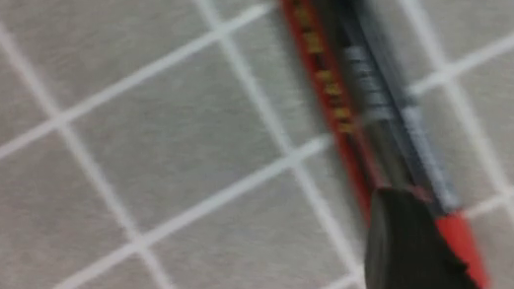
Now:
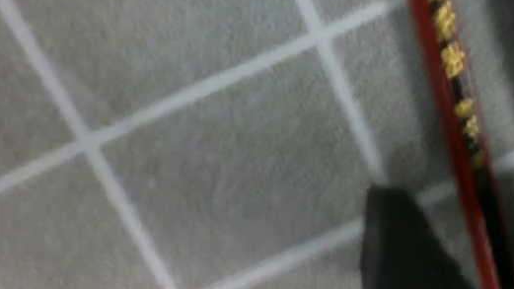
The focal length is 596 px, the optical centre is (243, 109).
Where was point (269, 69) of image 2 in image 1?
[187, 58]
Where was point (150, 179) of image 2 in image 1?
[106, 145]
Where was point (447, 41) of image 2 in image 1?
[309, 28]
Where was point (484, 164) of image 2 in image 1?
[351, 118]
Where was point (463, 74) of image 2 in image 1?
[327, 52]
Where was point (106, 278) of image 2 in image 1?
[80, 222]
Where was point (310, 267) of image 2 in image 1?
[233, 206]
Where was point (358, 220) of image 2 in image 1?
[266, 167]
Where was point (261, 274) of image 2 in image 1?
[197, 213]
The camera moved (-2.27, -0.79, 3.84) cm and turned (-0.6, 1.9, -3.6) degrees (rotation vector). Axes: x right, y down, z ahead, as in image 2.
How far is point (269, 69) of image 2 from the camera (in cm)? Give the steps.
In image 1: (187, 58)
Lens distortion: small
Without the rotation = (187, 58) rotated by (0.6, -1.9, 3.6) degrees = (170, 47)
Disparity in x = 170 - 269 = -99 px
Pixels from centre = 170 - 243 = -73 px
Depth = (focal length * move right - pixels from centre * move ahead) / disparity = (596 * (-2.27) - (-73) * 3.84) / (-99) = (-1352.92 - (-280.32)) / (-99) = -1072.6 / (-99) = 10.8 cm
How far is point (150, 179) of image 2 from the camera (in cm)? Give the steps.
In image 1: (106, 145)
Lens distortion: small
Without the rotation = (106, 145) rotated by (0.6, -1.9, 3.6) degrees = (83, 130)
Disparity in x = 83 - 150 = -67 px
Pixels from centre = 83 - 243 = -160 px
Depth = (focal length * move right - pixels from centre * move ahead) / disparity = (596 * (-2.27) - (-160) * 3.84) / (-67) = (-1352.92 - (-614.4)) / (-67) = -738.52 / (-67) = 11.0 cm
